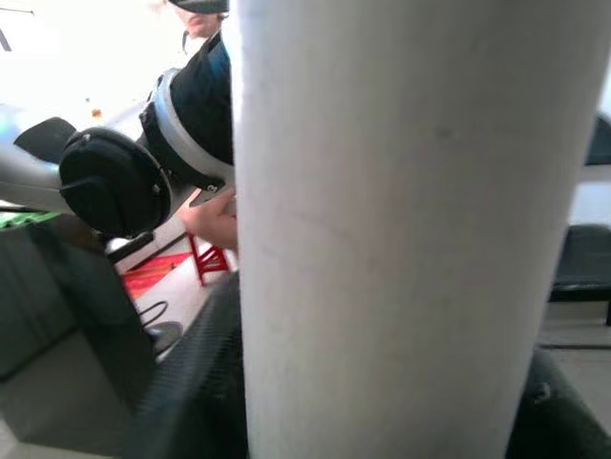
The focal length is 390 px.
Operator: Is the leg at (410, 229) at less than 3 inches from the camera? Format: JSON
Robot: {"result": true}
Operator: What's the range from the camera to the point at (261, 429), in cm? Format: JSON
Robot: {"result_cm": 6.2}
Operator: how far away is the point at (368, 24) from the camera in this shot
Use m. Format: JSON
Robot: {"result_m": 0.042}
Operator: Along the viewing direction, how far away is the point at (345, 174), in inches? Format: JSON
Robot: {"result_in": 1.9}
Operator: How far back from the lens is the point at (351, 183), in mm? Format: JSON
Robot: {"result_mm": 48}
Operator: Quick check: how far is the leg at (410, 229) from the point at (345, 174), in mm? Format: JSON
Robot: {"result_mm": 11}
